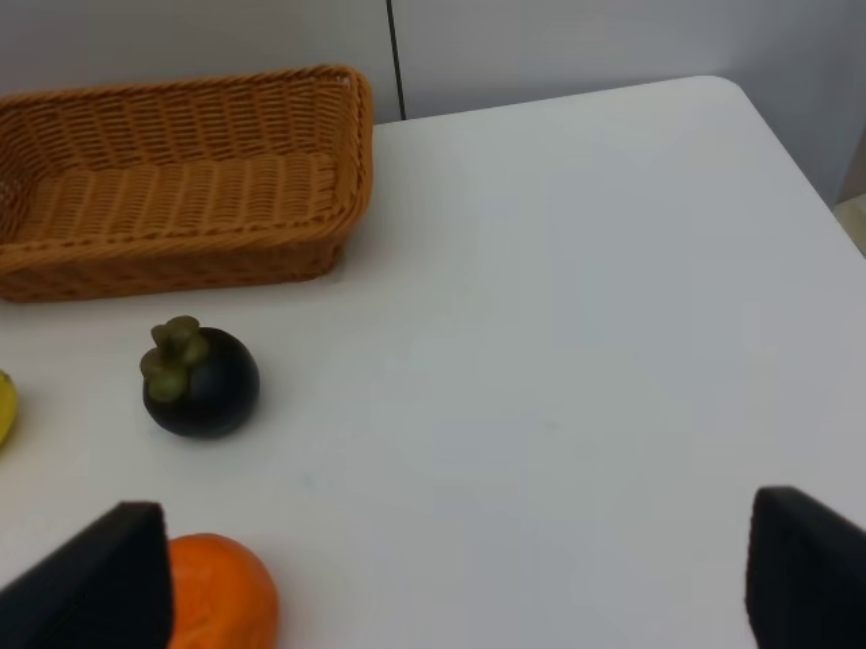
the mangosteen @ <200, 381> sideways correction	Left by 12.7 cm.
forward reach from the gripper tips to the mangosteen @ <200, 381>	29.9 cm.
